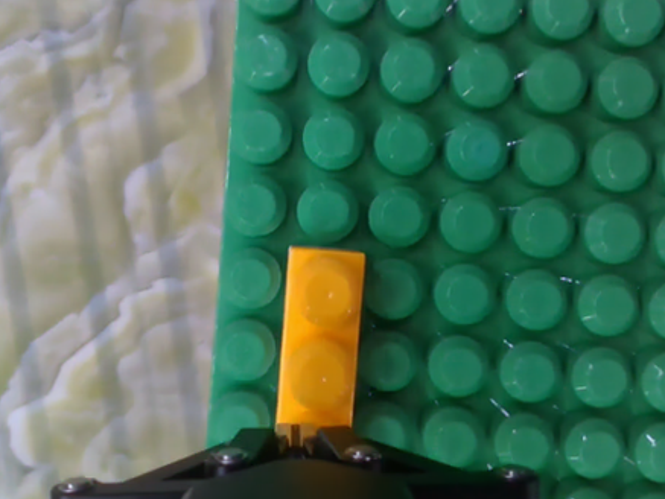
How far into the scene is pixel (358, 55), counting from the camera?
The camera is separated from pixel (358, 55) by 293mm.
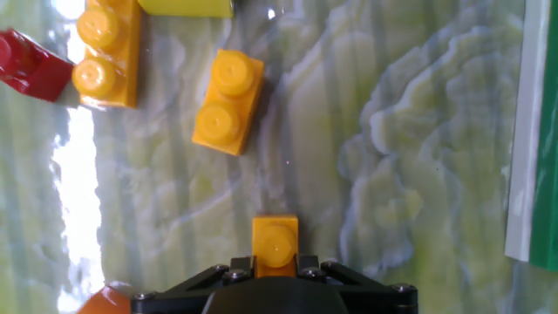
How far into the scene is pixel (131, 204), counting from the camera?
The camera is separated from pixel (131, 204) by 286mm.
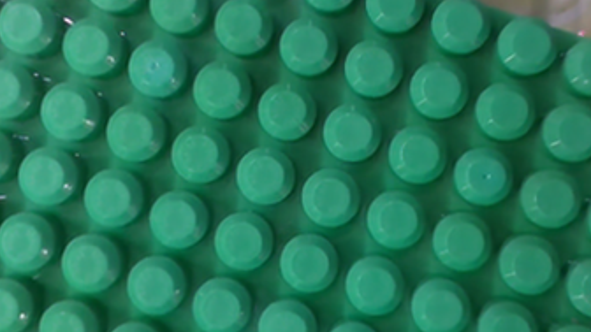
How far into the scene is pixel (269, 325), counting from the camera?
The camera is separated from pixel (269, 325) by 361mm.
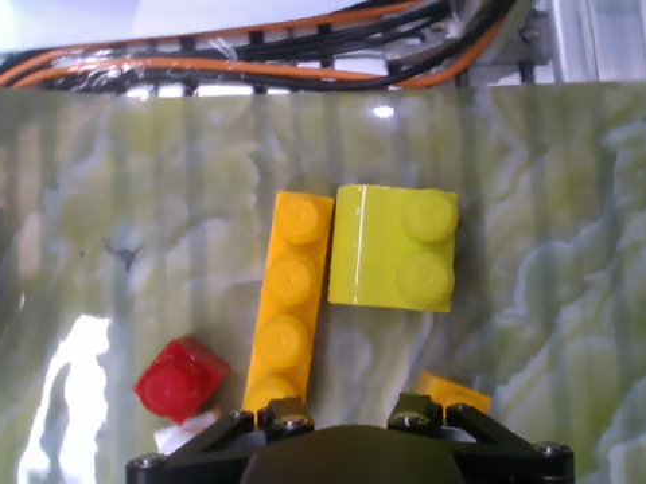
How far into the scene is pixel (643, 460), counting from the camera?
The camera is separated from pixel (643, 460) by 334mm.
